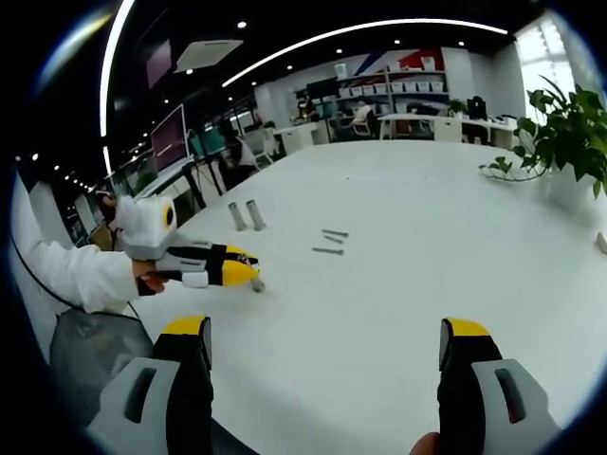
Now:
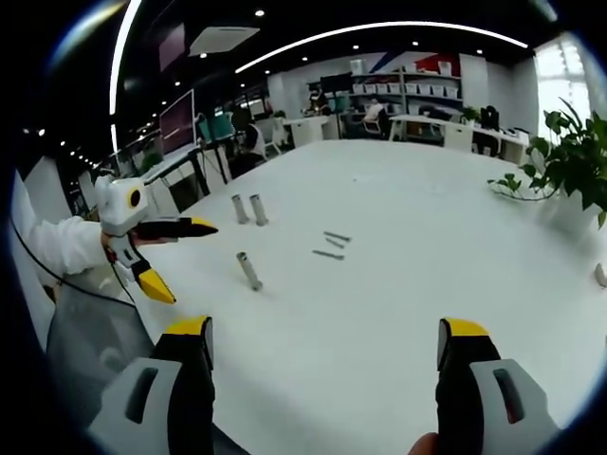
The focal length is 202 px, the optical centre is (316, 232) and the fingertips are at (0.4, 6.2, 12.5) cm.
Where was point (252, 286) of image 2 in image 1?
[254, 288]
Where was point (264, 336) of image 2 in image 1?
[267, 337]
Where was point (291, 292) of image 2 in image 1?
[293, 291]
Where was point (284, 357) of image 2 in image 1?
[288, 356]
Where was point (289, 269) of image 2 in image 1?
[290, 269]
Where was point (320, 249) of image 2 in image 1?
[319, 246]
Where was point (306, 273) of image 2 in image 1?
[307, 271]
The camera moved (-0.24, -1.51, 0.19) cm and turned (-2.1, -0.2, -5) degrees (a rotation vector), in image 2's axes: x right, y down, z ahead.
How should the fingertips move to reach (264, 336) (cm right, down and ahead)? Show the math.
Same point in image 1: (267, 337)
Lens distortion: too large to triangulate
Depth by eye ≈ 20.7 cm
Right of the camera ≈ -6.1 cm
Down from the camera ≈ 12.3 cm
Offset = (right, down, depth) - fingertips = (-6.1, 12.3, 20.7) - (0.4, 6.2, 12.5) = (-6.5, 6.1, 8.2) cm
Is that point where the fingertips would close? no
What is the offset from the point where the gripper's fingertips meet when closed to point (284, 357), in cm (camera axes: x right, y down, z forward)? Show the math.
Same point in image 1: (288, 356)
Lens distortion: too large to triangulate
Depth by eye ≈ 18.4 cm
Right of the camera ≈ -3.4 cm
Down from the camera ≈ 13.5 cm
Offset = (right, down, depth) - fingertips = (-3.4, 13.5, 18.4) - (0.4, 6.2, 12.5) = (-3.8, 7.3, 5.9) cm
Is that point where the fingertips would close? no
